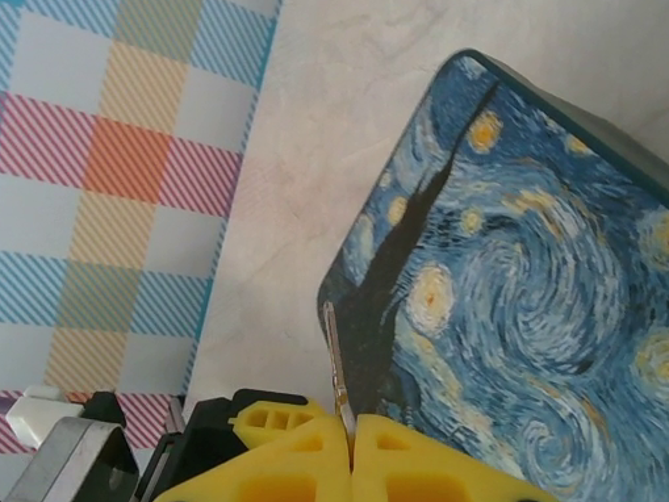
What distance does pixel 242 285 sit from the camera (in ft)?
1.79

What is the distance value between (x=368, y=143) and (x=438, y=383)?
239mm

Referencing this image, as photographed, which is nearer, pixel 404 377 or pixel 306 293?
pixel 404 377

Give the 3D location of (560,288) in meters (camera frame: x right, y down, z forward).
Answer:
(0.056, 0.009, 0.126)

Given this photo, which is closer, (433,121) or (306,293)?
(433,121)

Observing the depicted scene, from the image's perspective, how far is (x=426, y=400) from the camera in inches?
6.39

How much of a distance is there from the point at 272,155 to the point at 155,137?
0.19 m

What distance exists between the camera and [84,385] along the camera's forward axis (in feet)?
2.19

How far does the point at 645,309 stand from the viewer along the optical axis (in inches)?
4.21

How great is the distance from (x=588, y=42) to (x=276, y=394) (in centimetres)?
22.0

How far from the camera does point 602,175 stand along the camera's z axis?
120mm

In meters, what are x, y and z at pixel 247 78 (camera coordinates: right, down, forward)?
(-0.111, -0.221, 0.660)

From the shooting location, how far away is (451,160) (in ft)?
0.56

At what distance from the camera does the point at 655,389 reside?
103mm

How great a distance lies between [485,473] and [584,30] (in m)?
0.22

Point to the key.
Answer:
(337, 360)

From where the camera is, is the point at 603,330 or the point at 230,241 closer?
the point at 603,330

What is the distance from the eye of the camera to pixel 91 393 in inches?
26.54
